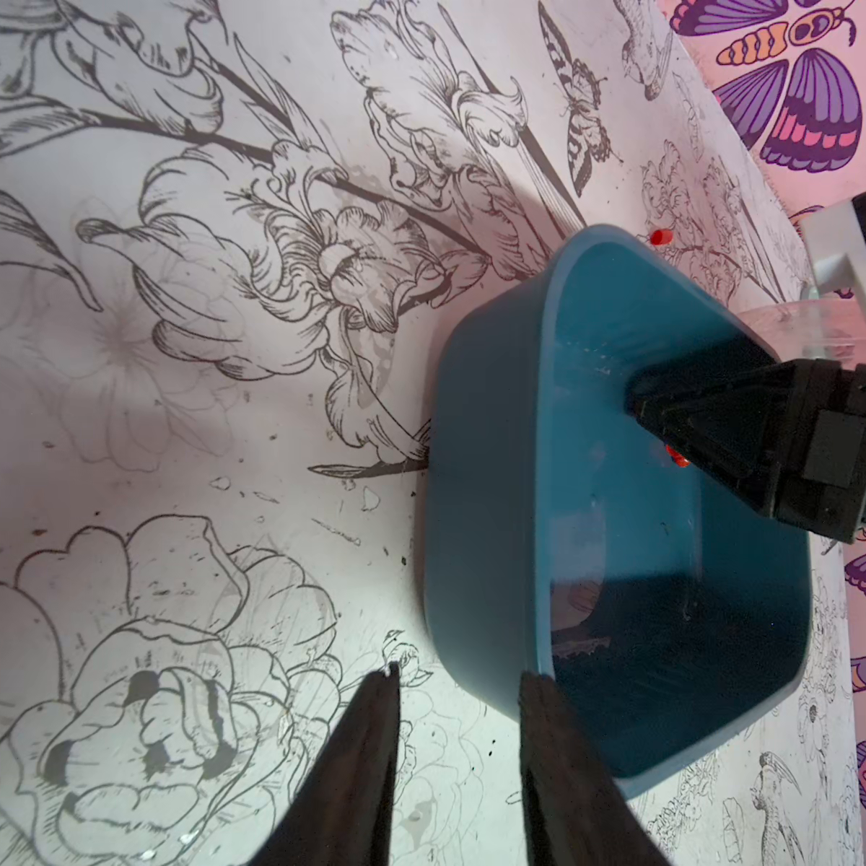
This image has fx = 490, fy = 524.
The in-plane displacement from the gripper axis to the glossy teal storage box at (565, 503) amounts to 2.0 inches to the right and 1.9 inches down.
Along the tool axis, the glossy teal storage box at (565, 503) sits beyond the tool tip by 5.1 inches.
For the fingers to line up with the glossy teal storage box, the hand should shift 2.0 inches to the right.
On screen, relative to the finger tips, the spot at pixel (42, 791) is lower.
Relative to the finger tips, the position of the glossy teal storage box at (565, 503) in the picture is higher.
